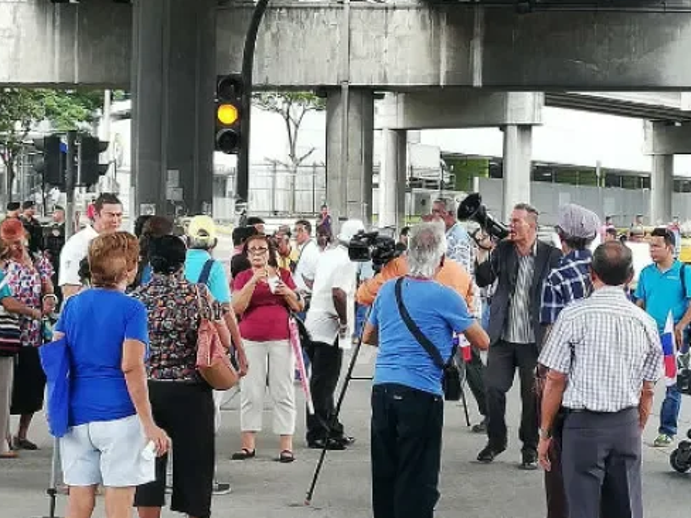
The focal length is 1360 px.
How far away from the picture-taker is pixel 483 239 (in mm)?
14453

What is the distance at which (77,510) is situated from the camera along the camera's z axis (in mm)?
7106

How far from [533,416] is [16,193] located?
2374 cm

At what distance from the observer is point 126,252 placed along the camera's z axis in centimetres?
706

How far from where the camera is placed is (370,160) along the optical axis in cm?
4053

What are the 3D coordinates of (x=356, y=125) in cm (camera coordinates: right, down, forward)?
(30, -383, 3876)

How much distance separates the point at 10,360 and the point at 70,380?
16.9 feet

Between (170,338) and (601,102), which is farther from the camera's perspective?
(601,102)

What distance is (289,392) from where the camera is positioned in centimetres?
1221

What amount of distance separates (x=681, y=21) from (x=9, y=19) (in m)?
16.6

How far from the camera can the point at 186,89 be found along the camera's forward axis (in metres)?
22.0

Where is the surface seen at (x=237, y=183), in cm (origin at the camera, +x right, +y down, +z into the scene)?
(-143, -100, 1793)

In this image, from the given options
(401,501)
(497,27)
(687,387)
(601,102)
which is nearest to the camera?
(401,501)

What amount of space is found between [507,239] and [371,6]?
79.1 feet

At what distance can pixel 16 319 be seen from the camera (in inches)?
471

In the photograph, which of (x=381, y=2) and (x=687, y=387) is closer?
(x=687, y=387)

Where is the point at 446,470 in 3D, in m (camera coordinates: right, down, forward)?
(0.87, 1.81, 11.63)

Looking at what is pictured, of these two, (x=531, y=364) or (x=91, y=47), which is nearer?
(x=531, y=364)

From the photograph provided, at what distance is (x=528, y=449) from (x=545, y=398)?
14.6 ft

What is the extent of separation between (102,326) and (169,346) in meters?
1.29

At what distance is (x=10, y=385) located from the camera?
39.6 ft

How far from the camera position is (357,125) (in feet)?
127

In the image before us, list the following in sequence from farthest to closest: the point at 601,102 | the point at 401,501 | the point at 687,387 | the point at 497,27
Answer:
1. the point at 601,102
2. the point at 497,27
3. the point at 687,387
4. the point at 401,501
